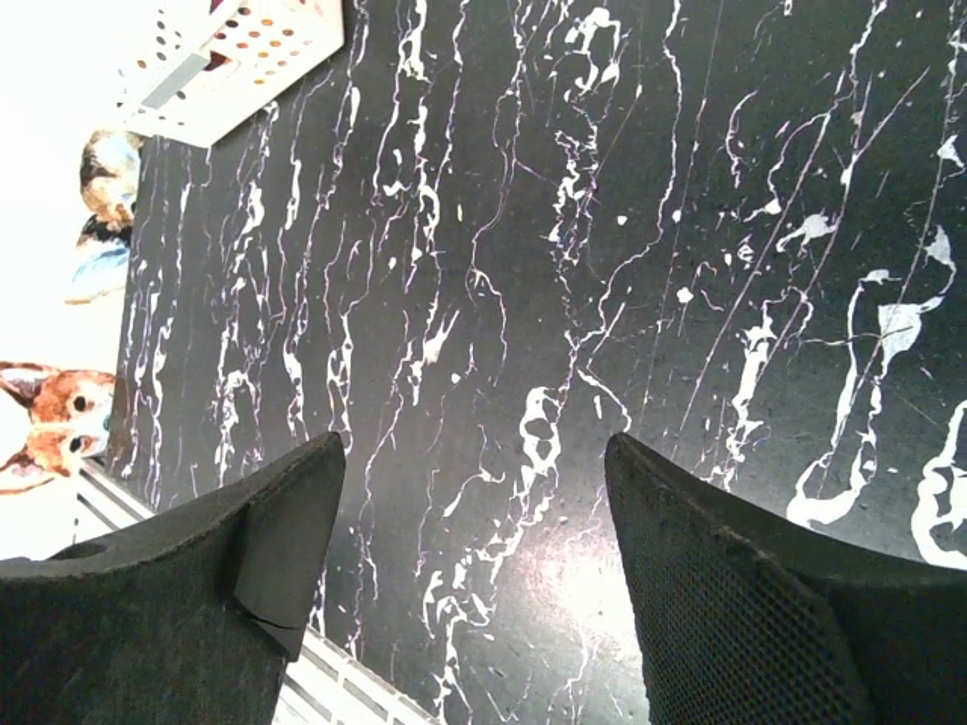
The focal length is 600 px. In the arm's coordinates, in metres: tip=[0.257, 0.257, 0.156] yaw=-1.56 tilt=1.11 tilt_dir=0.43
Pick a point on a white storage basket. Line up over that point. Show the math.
White storage basket: at (186, 94)
Where the gripper would land: (683, 437)
Gap right in the image ≈ -0.338 m
Gap up in the image ≈ 0.249 m
Image right, in the arm's axes = (cos(yaw), sin(yaw)) = (cos(-1.56), sin(-1.56)) = (0.011, -1.000)
Image up, in the arm's axes = (-sin(yaw), cos(yaw)) = (1.000, 0.011)
Move = gap right × image right + gap up × image up = -0.338 × (0.011, -1.000) + 0.249 × (1.000, 0.011) = (0.245, 0.341) m
Goal = tip + move = (0.257, 0.257) + (0.245, 0.341) = (0.502, 0.598) m
Length of the move = √(0.245² + 0.341²) = 0.420 m
Lined up already (within 0.02 m)? 0.420 ≥ 0.02, so no
